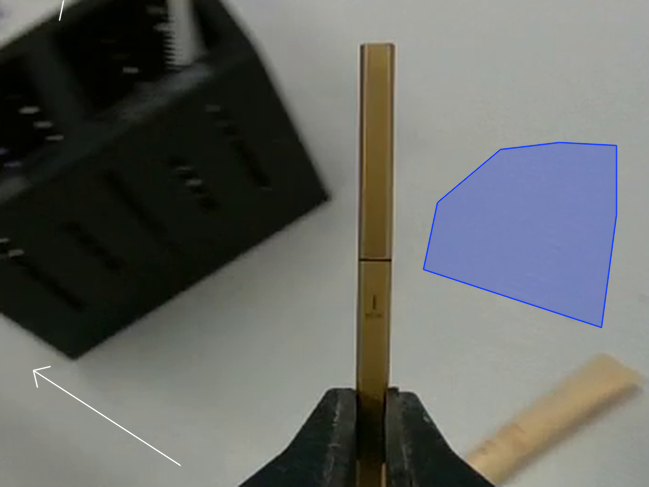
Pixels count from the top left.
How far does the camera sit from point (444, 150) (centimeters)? 45.4 cm
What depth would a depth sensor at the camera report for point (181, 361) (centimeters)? 42.9 cm
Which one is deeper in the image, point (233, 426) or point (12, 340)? Point (12, 340)
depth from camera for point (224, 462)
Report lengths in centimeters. 38.9 cm
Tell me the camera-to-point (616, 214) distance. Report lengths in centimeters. 39.9 cm
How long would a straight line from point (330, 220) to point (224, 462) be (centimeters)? 15.5 cm
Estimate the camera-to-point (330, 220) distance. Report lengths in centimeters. 45.0 cm
